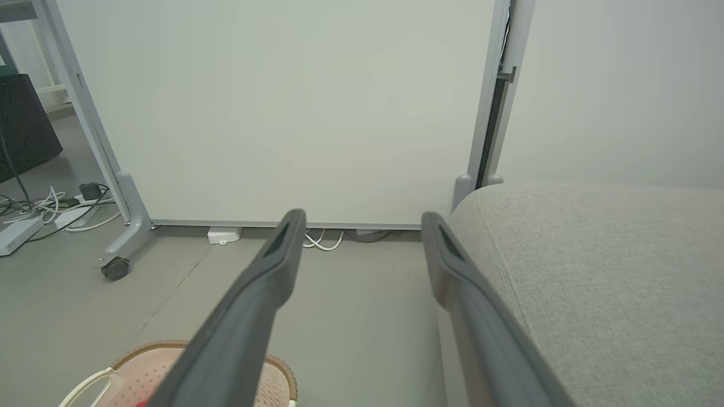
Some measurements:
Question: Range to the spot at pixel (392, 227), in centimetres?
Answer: 85.1 cm

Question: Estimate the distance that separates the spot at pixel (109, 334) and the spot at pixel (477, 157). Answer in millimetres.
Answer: 956 mm

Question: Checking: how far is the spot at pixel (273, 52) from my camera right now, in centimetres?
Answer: 63.8 cm

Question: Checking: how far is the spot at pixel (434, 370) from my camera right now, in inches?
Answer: 21.8 in

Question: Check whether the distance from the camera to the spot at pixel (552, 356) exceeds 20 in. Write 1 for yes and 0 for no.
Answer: 0

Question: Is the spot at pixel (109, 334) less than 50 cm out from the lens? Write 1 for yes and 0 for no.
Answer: 0

